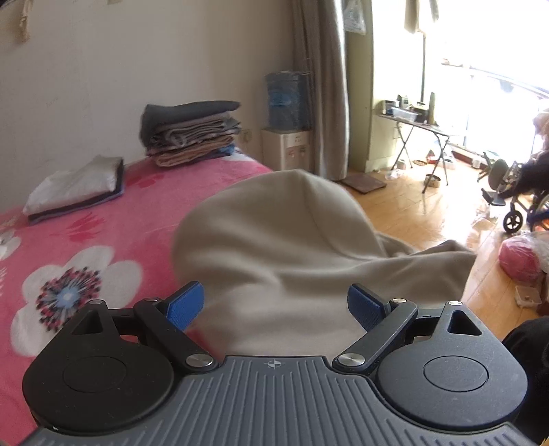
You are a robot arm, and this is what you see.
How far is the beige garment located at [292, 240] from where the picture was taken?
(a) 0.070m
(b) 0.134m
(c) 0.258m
c
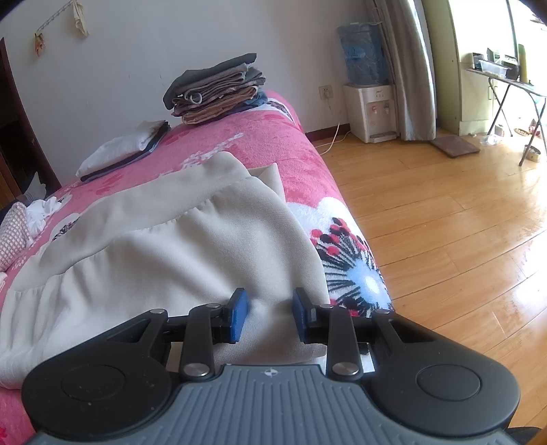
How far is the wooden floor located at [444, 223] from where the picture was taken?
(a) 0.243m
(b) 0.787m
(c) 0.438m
b
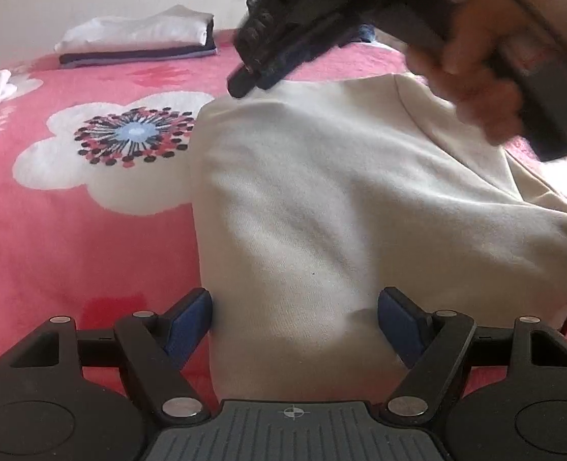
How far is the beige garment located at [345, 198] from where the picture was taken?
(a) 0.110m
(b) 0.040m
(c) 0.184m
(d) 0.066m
c
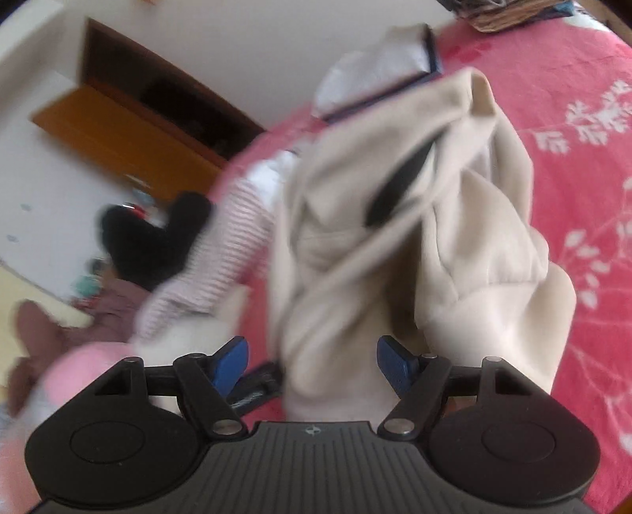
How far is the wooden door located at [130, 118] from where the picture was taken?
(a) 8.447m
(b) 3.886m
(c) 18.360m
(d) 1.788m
d
